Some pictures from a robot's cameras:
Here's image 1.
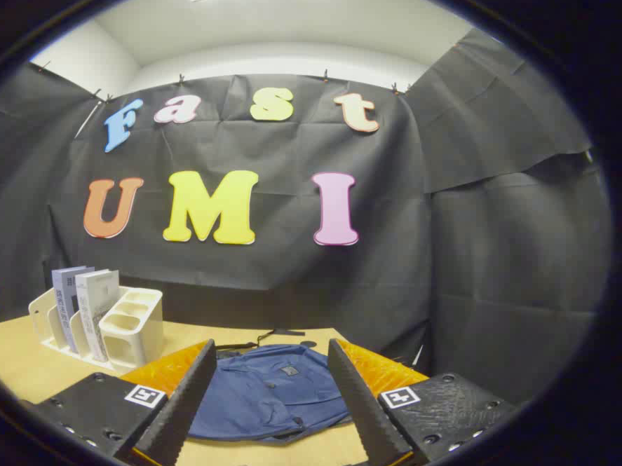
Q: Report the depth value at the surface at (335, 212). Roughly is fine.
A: around 32 inches
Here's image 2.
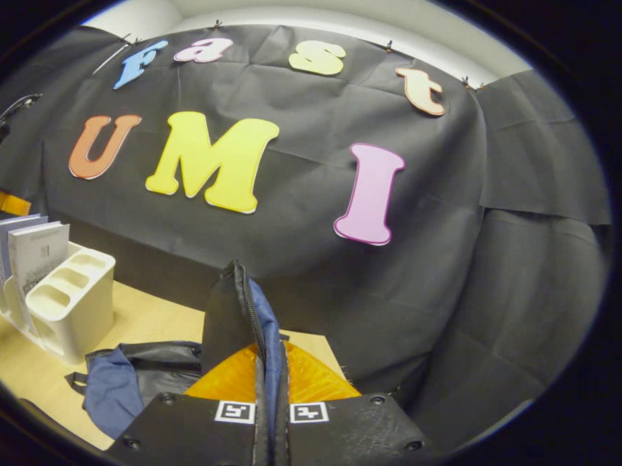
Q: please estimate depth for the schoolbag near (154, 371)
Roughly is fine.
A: around 11 inches
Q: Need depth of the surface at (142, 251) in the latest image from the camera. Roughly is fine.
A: around 22 inches
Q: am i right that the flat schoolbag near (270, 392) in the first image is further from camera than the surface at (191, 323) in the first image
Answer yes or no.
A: no
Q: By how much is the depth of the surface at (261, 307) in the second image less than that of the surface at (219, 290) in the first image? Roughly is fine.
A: 24 inches
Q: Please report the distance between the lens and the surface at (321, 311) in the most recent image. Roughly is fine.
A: around 25 inches
